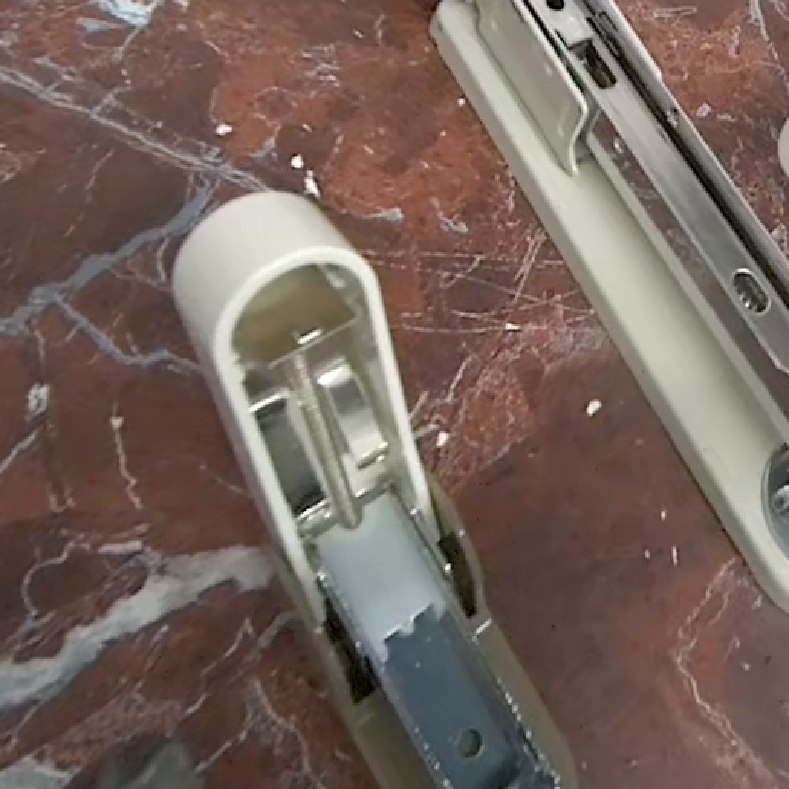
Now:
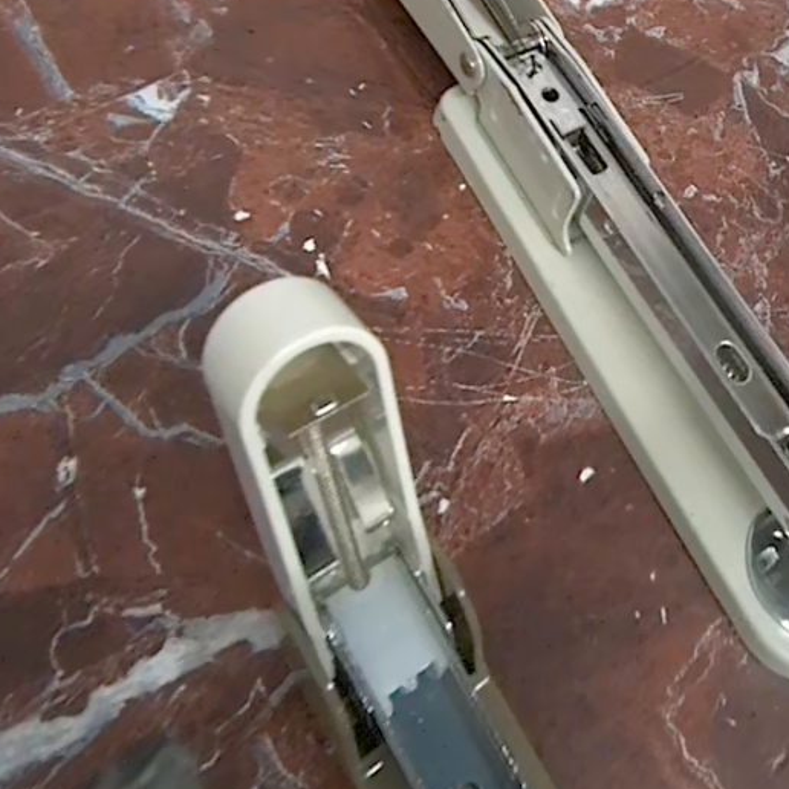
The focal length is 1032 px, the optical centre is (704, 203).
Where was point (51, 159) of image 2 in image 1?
[16, 66]
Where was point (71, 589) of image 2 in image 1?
[43, 524]
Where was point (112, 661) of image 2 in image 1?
[89, 600]
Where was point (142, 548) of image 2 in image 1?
[120, 481]
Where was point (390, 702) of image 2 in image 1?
[386, 647]
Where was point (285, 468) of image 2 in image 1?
[267, 399]
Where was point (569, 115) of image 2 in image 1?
[576, 25]
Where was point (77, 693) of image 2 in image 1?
[52, 634]
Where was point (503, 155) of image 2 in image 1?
[505, 67]
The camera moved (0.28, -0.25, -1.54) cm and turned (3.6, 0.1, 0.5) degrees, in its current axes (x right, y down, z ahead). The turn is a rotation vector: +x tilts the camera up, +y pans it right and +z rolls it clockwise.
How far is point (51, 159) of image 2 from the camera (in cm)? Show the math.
Match in image 1: (16, 66)
Lens distortion: small, but non-square pixels can throw off triangulation
Depth ≈ 21.8 cm
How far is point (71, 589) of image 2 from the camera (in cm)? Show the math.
Match in image 1: (43, 524)
Lens distortion: small, but non-square pixels can throw off triangulation
Depth ≈ 18.2 cm
